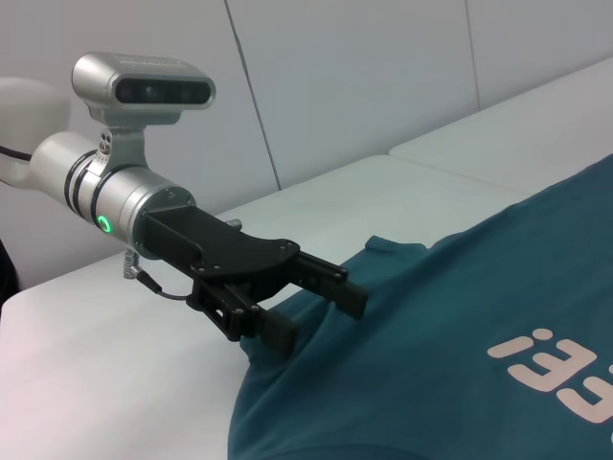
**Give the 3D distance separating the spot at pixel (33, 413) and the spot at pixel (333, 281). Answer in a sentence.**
The spot at pixel (333, 281) lies at a distance from the spot at pixel (33, 413) of about 32.1 cm.

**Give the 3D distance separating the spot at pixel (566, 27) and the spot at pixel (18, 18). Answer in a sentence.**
The spot at pixel (18, 18) lies at a distance from the spot at pixel (566, 27) of about 88.3 cm.

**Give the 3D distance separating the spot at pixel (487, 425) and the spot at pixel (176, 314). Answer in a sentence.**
The spot at pixel (176, 314) lies at a distance from the spot at pixel (487, 425) of about 36.7 cm.

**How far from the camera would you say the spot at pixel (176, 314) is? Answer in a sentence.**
Looking through the camera, the spot at pixel (176, 314) is about 62.8 cm away.

